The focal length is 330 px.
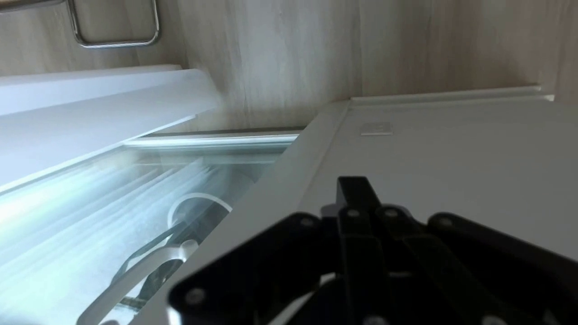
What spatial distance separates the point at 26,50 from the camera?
5.082 ft

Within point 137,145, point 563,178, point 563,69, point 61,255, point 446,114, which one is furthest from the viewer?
point 137,145

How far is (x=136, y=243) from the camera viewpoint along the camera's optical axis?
118.5 cm

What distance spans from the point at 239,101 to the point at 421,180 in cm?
100.1

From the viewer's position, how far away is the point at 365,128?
81.3 cm

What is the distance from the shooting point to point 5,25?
153.3 centimetres

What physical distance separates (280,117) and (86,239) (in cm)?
79.4

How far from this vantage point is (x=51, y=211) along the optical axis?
1106 millimetres

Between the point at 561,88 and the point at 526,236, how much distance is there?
104.1 cm

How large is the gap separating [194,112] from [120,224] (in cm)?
46.5

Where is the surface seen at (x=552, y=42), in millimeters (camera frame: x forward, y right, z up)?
(1051, 826, 382)

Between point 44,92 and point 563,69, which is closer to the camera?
point 44,92

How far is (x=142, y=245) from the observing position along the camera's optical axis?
118.8cm

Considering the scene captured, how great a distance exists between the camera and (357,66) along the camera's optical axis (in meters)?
1.207

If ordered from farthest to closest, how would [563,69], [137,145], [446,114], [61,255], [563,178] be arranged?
[137,145]
[563,69]
[61,255]
[446,114]
[563,178]

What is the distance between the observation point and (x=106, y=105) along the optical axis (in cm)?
83.0

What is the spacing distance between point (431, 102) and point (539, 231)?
0.808m

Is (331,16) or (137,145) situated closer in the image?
(331,16)

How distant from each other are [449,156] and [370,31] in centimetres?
73.6

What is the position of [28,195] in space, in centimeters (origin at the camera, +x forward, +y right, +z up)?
(108.1, -85.7, -10.5)

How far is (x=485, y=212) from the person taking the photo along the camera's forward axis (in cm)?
38.7

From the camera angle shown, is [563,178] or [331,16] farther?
[331,16]

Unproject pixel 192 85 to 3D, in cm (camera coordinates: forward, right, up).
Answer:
(121.5, -36.3, 28.3)
